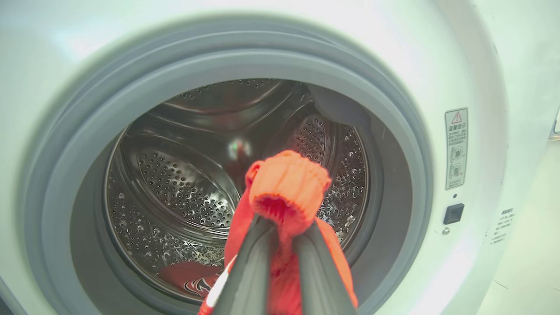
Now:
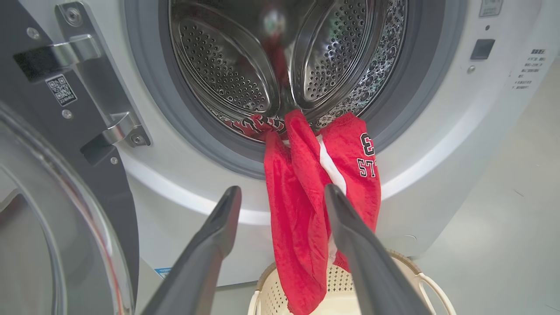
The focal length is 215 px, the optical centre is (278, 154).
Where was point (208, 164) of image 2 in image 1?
out of view
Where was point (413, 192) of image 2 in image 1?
out of view
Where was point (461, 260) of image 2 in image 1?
out of view
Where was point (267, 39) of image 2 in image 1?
[231, 163]
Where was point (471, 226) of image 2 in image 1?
out of view
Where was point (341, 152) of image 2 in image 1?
out of view
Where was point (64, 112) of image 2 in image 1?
out of view
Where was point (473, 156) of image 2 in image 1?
[466, 309]
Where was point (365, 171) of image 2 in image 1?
out of view
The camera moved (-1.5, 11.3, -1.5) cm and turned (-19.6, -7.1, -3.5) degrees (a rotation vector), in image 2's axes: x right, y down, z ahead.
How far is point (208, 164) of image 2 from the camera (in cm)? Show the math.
Match in image 1: out of view, so can't triangulate
Estimated depth ≈ 26.9 cm
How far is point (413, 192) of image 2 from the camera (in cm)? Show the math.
Match in image 1: out of view, so can't triangulate
Estimated depth ≈ 31.6 cm
